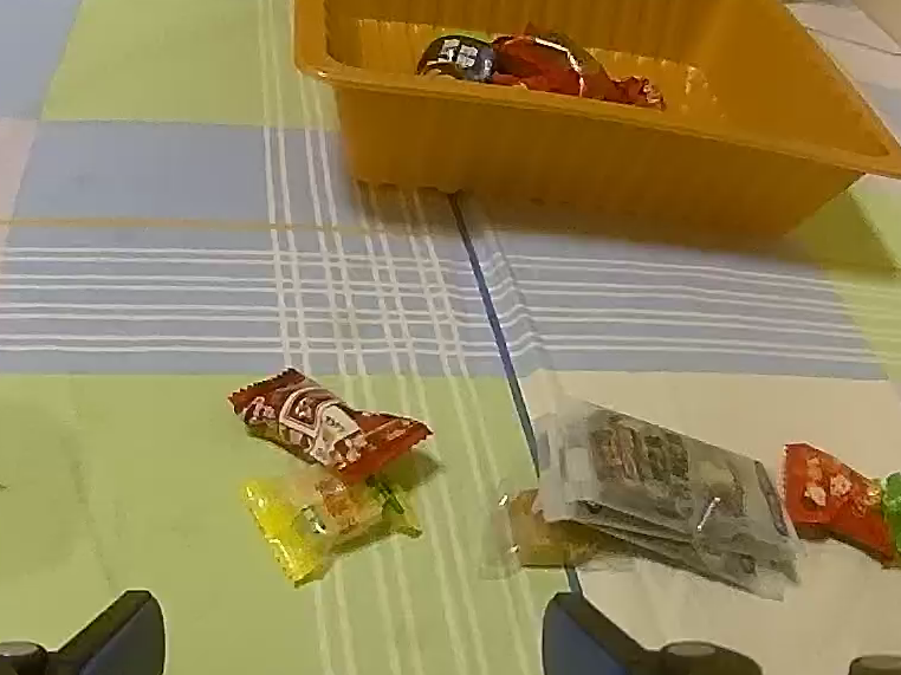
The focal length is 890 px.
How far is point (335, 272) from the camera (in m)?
0.32
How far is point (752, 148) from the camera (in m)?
0.31
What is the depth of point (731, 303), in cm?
34.1
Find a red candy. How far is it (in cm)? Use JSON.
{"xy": [291, 410], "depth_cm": 25.4}
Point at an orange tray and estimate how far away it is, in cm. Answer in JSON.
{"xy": [672, 15], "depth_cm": 45.8}
